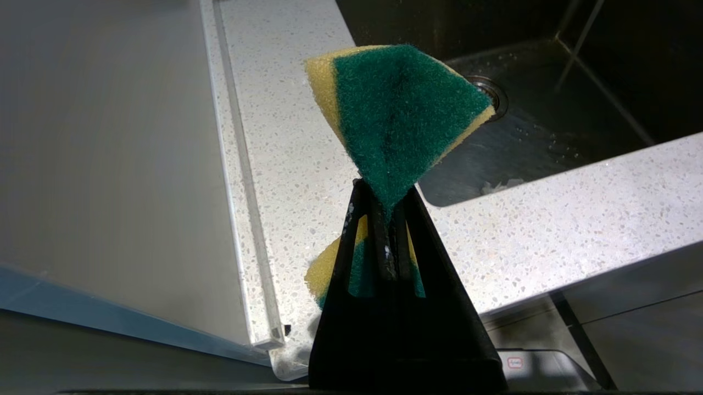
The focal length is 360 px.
From the camera, how far is the surface at x=335, y=152?
(A) 0.554 m
(B) 0.297 m
Answer:
B
depth from camera for the surface at x=341, y=23
(A) 0.707 m
(B) 0.380 m
Answer:
B
Work out how far the surface at x=341, y=23 is from the surface at x=335, y=152.
(A) 0.172 m
(B) 0.113 m
(C) 0.074 m
(D) 0.048 m
Answer:
A
